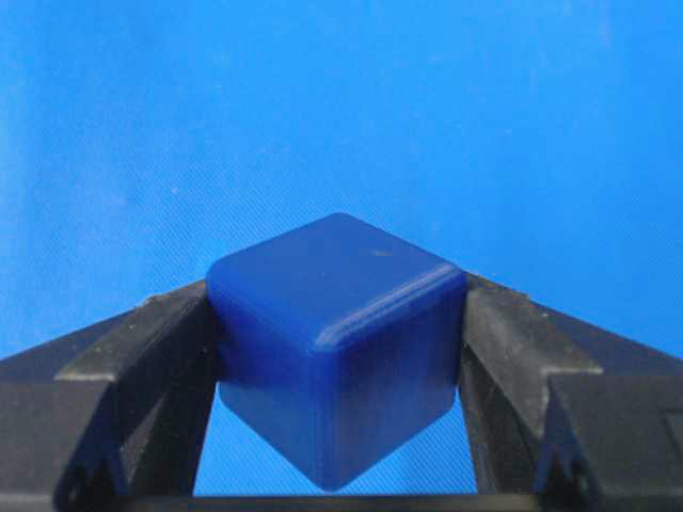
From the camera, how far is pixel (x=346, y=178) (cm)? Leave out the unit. 25.8
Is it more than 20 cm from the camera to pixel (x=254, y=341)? no
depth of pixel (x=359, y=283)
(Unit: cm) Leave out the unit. 12.8
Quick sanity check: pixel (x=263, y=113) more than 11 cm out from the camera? yes
